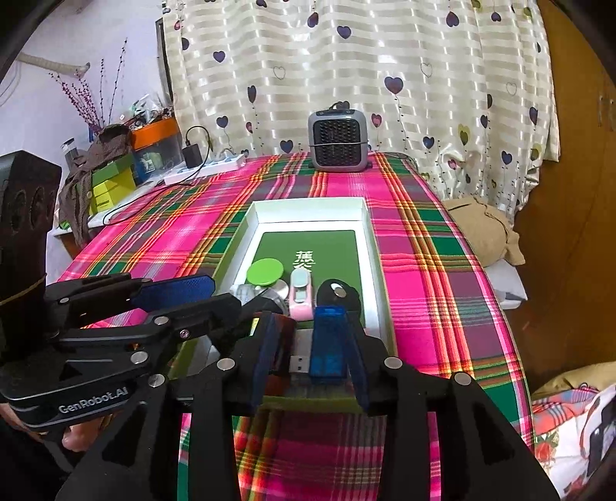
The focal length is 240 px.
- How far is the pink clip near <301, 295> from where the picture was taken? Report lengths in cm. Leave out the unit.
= 19.6
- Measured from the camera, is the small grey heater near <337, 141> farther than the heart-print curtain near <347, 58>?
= No
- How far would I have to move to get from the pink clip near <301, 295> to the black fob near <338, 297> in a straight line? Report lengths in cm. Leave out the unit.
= 3.1
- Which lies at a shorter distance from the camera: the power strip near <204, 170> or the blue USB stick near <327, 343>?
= blue USB stick
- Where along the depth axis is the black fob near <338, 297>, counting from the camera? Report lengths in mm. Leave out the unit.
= 187
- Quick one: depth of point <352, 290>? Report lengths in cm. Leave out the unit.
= 19.9
